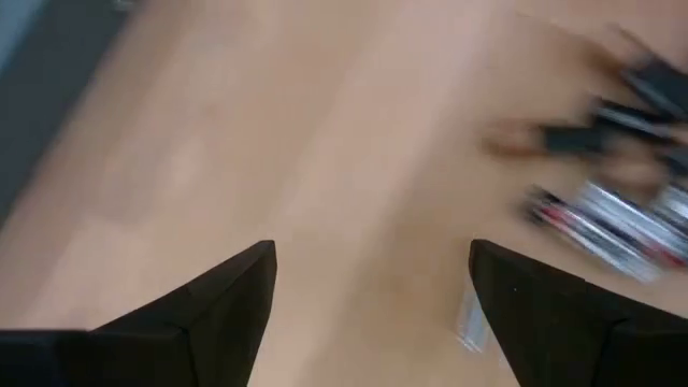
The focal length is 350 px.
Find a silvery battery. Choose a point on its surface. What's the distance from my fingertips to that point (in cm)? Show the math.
Where the fingertips would meet: pixel (379, 257), depth: about 11.0 cm
Silvery battery: pixel (648, 231), depth: about 13.6 cm
Ahead = object depth - fingertip depth = 13.6 - 11.0 = 2.6 cm
Right of the fingertips: about 10.9 cm
Down from the fingertips: about -0.5 cm
Straight-line distance = sqrt(ahead^2 + right^2 + down^2) = sqrt(2.6^2 + 10.9^2 + (-0.5)^2) = 11.2 cm
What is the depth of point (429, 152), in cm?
16.0
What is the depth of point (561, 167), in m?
0.152
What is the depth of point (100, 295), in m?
0.174
